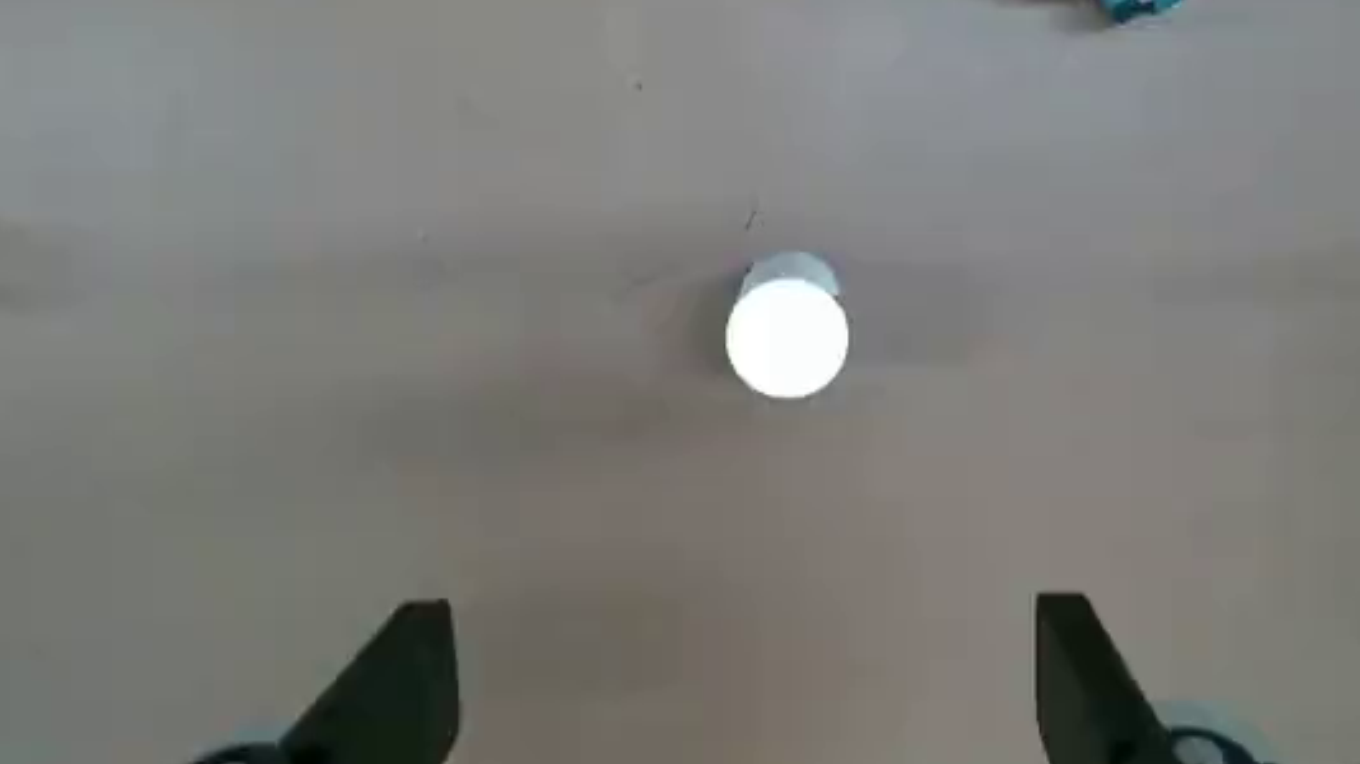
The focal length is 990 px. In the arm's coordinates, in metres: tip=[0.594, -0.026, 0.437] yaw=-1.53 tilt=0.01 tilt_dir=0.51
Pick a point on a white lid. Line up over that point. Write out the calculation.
White lid: pixel (790, 327)
Going straight down, the gripper lands at: (796, 305)
Offset right in the picture ~ -0.002 m
Offset up in the picture ~ -0.010 m
Picture right, in the arm's axes = (cos(yaw), sin(yaw)) = (cos(-1.53), sin(-1.53)) = (0.041, -0.999)
Picture up, in the arm's axes = (-sin(yaw), cos(yaw)) = (0.999, 0.041)
Move = offset right * picture right + offset up * picture up = -0.002 * (0.041, -0.999) + (-0.010) * (0.999, 0.041) = (-0.010, 0.002) m
Target = tip + move = (0.594, -0.026) + (-0.010, 0.002) = (0.584, -0.024) m
Length of the move = sqrt((-0.010)**2 + 0.002**2) = 0.010 m
Lined up before the move (within 0.02 m)? 0.010 < 0.02, so yes
